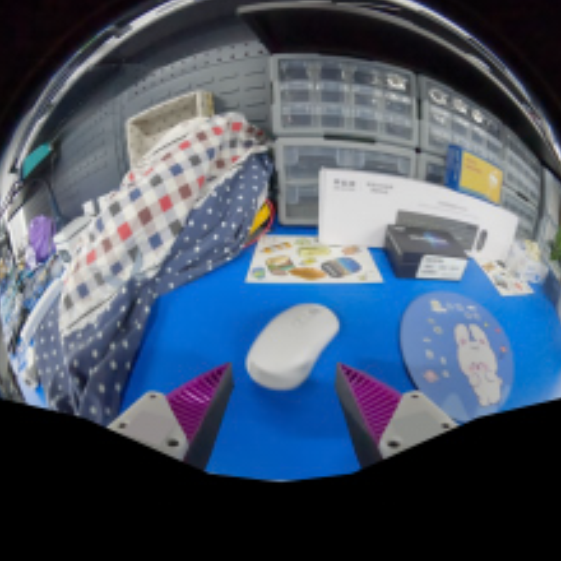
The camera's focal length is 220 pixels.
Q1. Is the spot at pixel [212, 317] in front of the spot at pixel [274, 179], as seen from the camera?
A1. yes

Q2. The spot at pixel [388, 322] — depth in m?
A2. about 0.257m

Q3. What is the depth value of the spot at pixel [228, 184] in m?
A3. about 0.342m

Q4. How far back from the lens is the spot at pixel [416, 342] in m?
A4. about 0.223m

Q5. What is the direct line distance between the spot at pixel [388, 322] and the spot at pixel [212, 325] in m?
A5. about 0.224m

